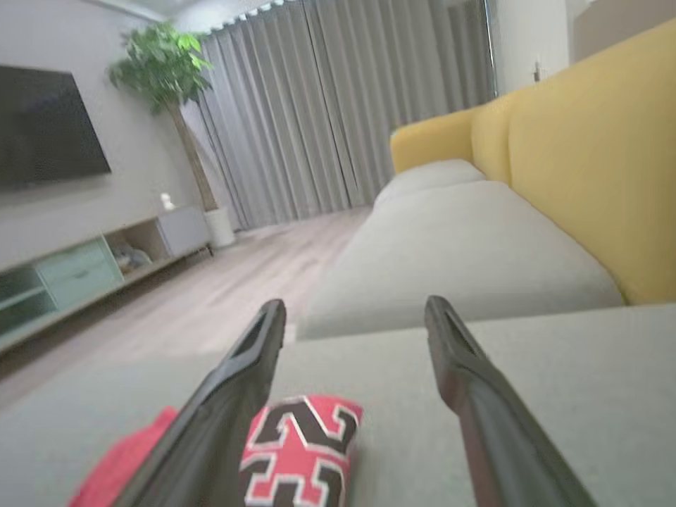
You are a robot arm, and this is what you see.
(1) How far away from the viewer does the grey cushion at (604, 351) sit in feet? Digits only.
Solution: 1.0
(2) Need to know the nearer one: the point at (76, 186) or the point at (181, 63).
Solution: point at (76, 186)
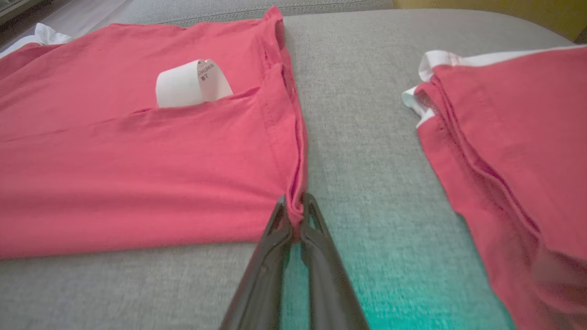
(3) How far away from the viewer does the red hem at (297, 209) sit in feet? Digits only.
Solution: 0.3
(4) Need to know the nearer one: the point at (118, 89) or the garment at (137, 183).
Solution: garment at (137, 183)
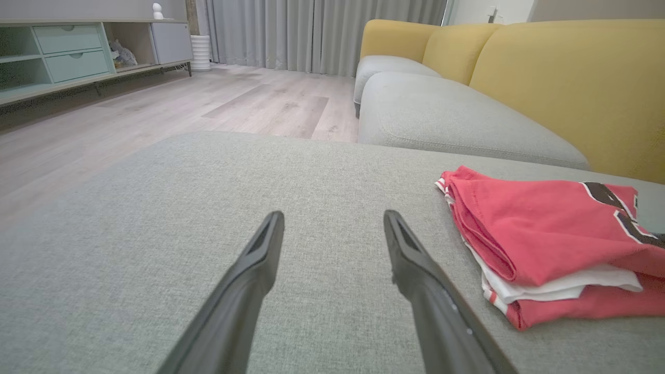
(5) How far away from the viewer does the garment at (541, 228) sit in feet? Digits only.
Solution: 0.7
(6) Need to know the nearer one: the point at (141, 79) or the yellow backrest at (571, 78).
Solution: yellow backrest at (571, 78)
